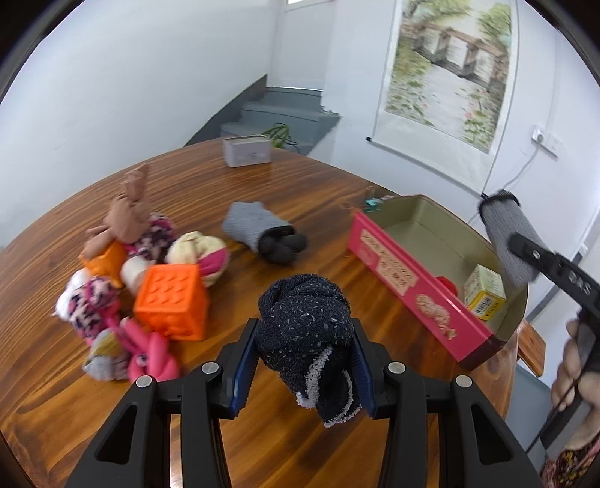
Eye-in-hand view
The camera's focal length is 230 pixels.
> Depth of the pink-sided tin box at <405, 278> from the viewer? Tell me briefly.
Roughly 0.239 m from the viewpoint.
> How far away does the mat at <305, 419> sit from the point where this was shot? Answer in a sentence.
This photo doesn't show any mat.
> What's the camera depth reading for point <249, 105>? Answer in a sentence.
Its depth is about 1.689 m.
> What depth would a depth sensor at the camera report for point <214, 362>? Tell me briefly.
About 0.079 m.
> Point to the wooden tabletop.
<280, 195>
